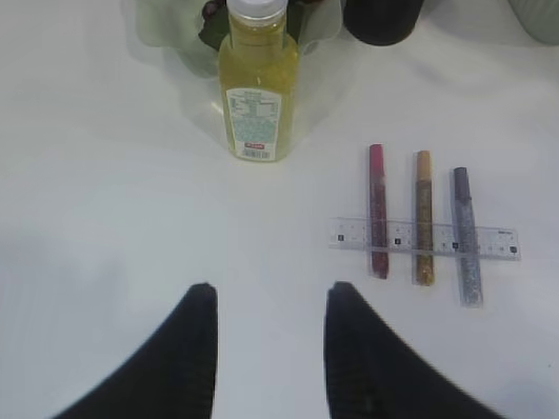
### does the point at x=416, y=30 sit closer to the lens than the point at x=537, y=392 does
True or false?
false

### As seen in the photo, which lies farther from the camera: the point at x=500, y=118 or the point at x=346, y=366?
the point at x=500, y=118

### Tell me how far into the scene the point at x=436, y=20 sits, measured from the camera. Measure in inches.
~22.5in

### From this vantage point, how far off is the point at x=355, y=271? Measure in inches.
~18.3in

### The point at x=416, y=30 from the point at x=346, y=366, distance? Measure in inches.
~21.1in

